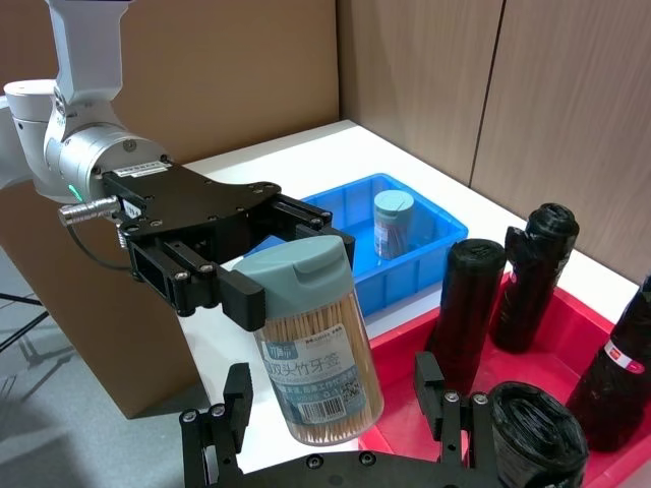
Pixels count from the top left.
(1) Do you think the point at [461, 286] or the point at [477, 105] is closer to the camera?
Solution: The point at [461, 286].
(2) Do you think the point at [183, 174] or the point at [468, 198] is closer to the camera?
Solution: The point at [183, 174].
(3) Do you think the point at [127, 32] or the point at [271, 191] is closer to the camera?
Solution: The point at [271, 191].
